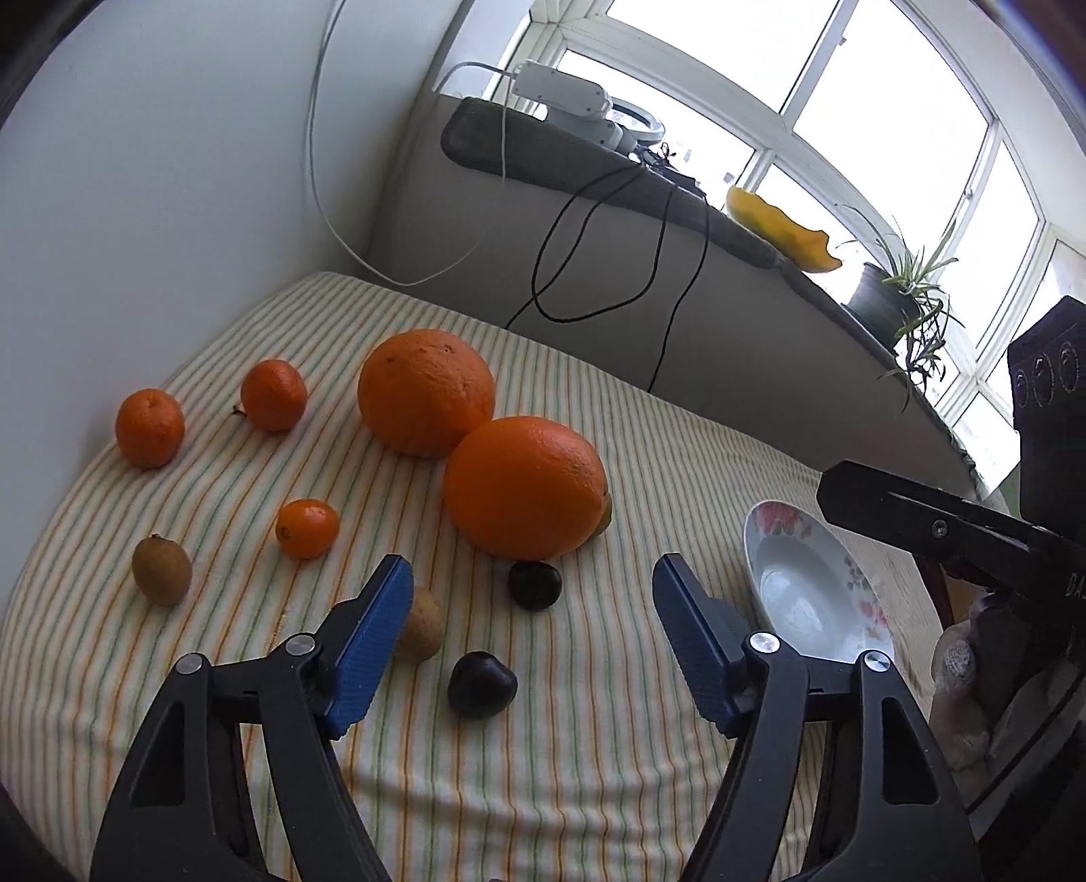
(1) Give your best guess for how wide the smooth orange at <526, 485> is. Measure in inches.
Solution: About 2.7 in.
(2) Which object has the greater depth, the small glossy orange fruit at <307, 525> or the white floral plate at <812, 592>?
Solution: That would be the white floral plate.
(3) Estimate how far the small glossy orange fruit at <307, 525> lies from the smooth orange at <526, 485> in the physical scene. Measure in inches.
Solution: They're about 3.5 in apart.
